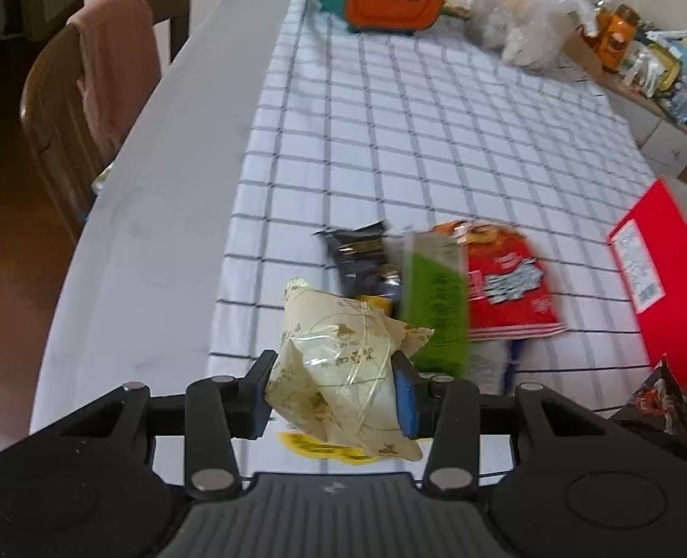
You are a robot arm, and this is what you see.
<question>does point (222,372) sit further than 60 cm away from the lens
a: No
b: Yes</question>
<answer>a</answer>
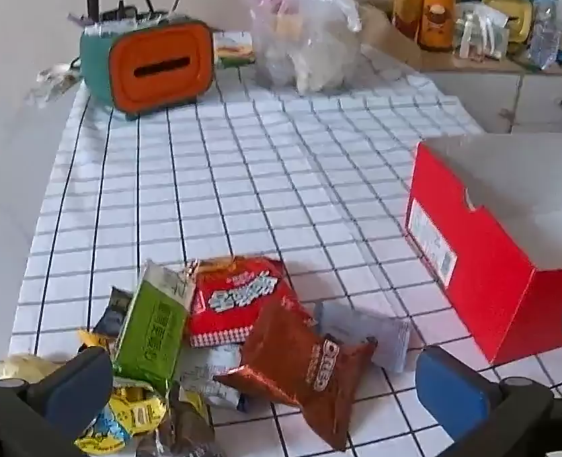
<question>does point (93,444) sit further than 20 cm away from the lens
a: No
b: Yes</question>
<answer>b</answer>
